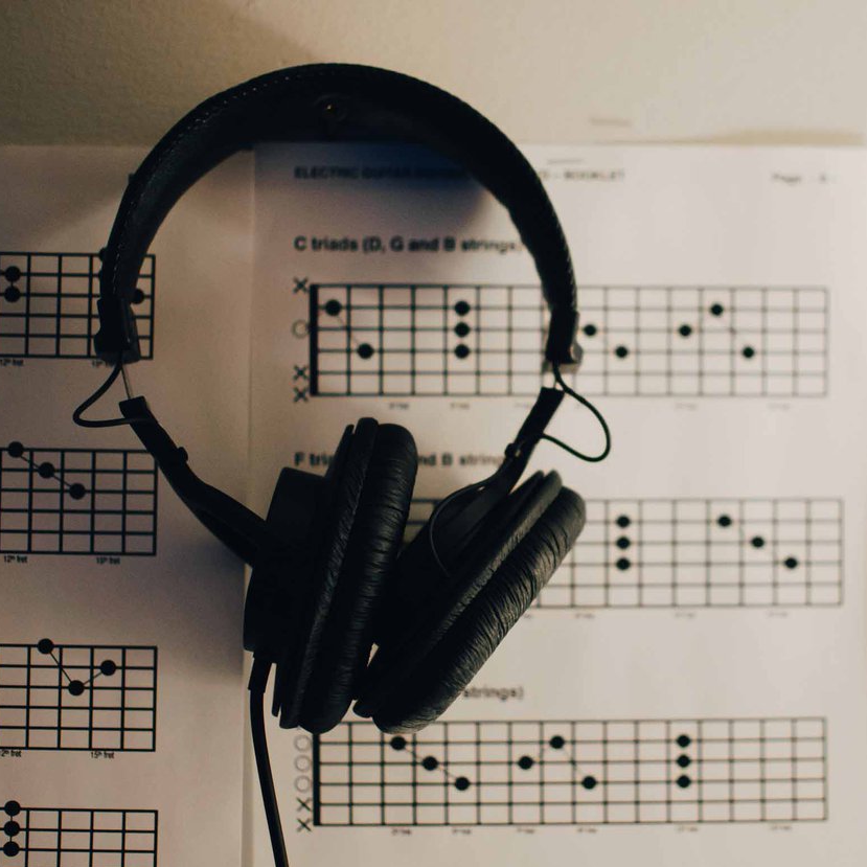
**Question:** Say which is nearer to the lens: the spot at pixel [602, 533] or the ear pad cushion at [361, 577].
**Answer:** ear pad cushion at [361, 577]

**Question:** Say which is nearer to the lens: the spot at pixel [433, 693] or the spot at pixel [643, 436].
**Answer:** spot at pixel [433, 693]

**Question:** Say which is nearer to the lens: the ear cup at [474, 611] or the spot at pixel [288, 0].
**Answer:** ear cup at [474, 611]

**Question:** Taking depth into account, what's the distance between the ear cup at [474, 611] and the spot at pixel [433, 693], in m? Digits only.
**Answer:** 0.028

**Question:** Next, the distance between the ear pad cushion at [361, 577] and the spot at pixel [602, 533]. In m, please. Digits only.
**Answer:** 0.119

